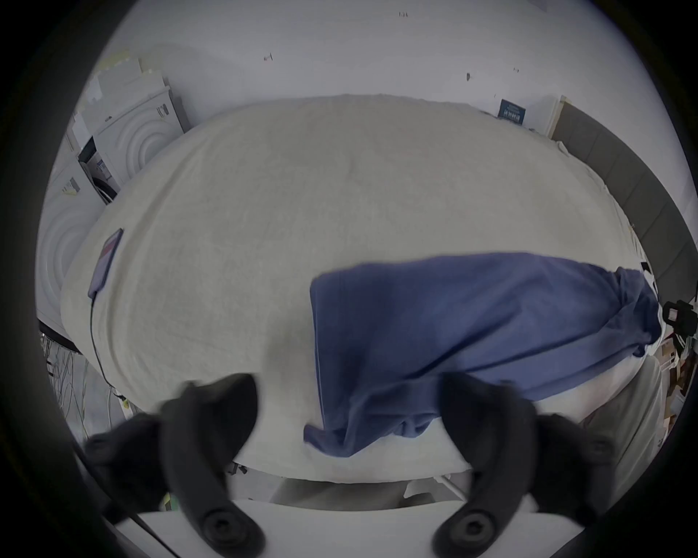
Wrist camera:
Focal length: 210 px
Say how far point <286, 107> is from point <198, 251>.
(a) 1.04 m
(b) 0.69 m
(c) 0.45 m
(d) 0.30 m
=> b
What's the range from the camera to point <180, 343>?
(a) 0.30 m
(b) 0.16 m
=> b
How much more depth does point <198, 251> have than point <261, 294>, in meters? A rough figure will do.
=> 0.03 m
What's the depth of point <225, 151> in this frame?
(a) 0.08 m
(b) 0.17 m
(c) 0.36 m
(d) 0.04 m
=> c
What is the depth value of point <286, 107>?
(a) 1.80 m
(b) 0.82 m
(c) 1.22 m
(d) 0.56 m
=> d
From where this photo was taken, how far away is point <450, 264>?
(a) 0.19 m
(b) 0.10 m
(c) 0.05 m
(d) 0.03 m
=> a
